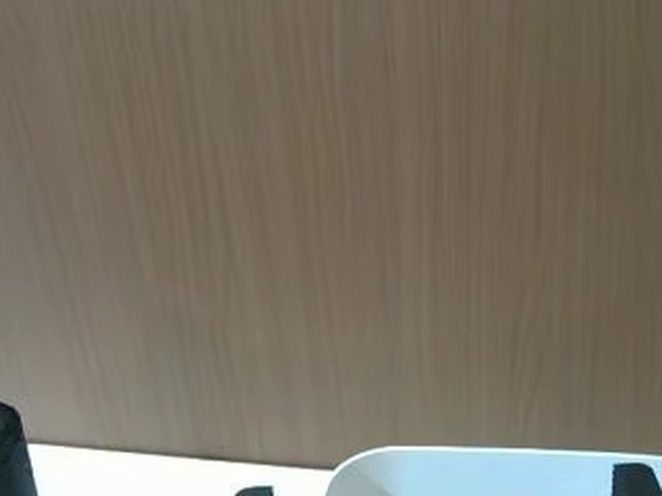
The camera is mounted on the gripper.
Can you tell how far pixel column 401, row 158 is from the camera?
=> 17.9 inches
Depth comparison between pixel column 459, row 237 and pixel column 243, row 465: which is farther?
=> pixel column 243, row 465
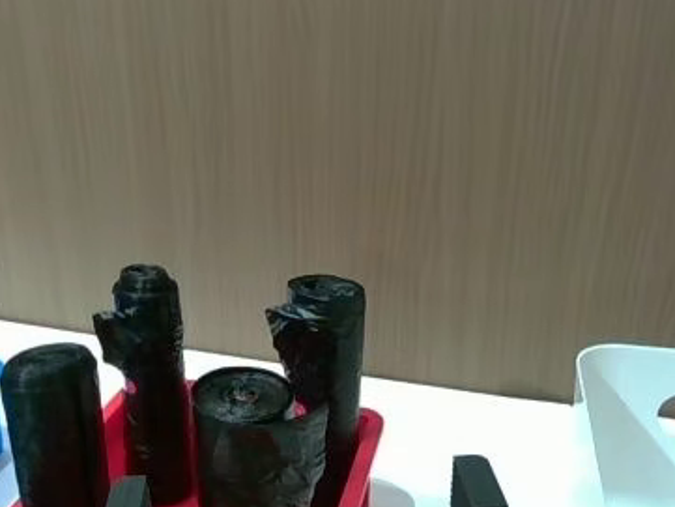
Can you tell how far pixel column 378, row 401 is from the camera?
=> 24.4 inches
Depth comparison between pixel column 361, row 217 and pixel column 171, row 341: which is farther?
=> pixel column 361, row 217
